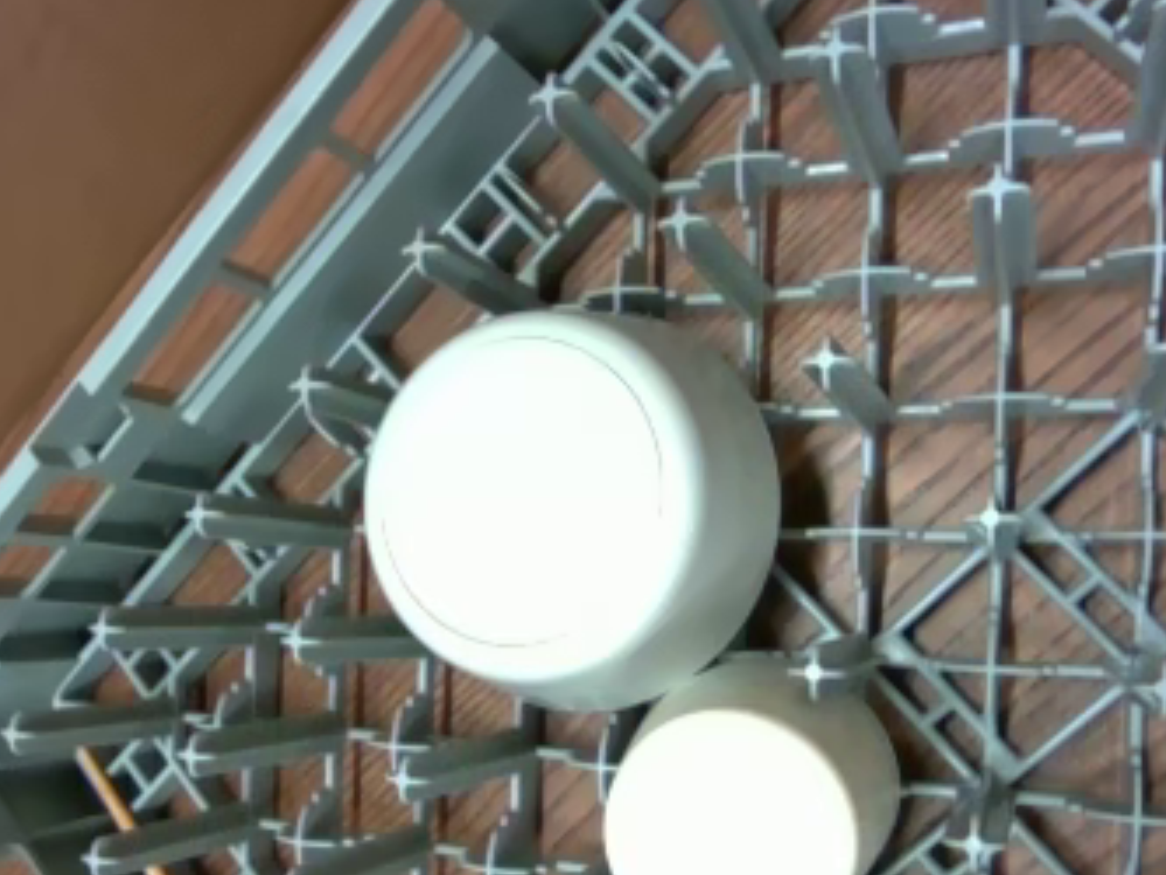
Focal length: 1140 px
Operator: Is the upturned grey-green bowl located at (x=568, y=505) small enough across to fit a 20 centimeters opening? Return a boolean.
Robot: true
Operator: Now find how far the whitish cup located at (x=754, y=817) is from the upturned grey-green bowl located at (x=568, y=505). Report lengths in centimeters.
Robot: 9.1 centimeters
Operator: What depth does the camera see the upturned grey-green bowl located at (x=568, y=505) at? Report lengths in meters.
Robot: 0.291 meters
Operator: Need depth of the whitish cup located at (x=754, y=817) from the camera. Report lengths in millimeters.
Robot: 256 millimeters
